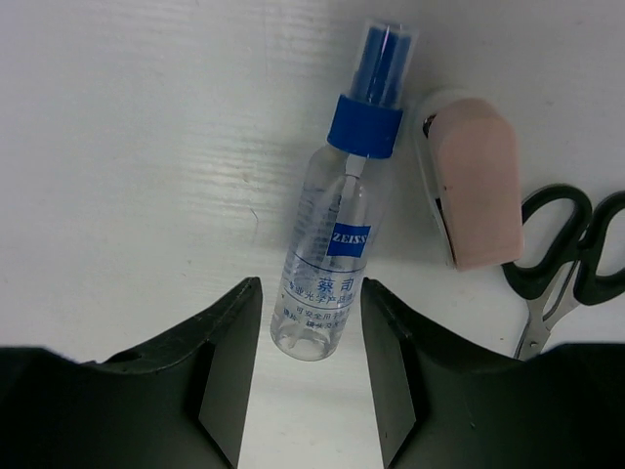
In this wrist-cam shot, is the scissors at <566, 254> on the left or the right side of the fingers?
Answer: Confirmed: right.
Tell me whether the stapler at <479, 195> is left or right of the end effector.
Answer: For the stapler at <479, 195>, it's right.
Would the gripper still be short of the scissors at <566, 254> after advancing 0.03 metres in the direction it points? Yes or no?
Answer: no
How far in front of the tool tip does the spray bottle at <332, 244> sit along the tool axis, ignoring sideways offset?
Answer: 7 millimetres from the fingertips.
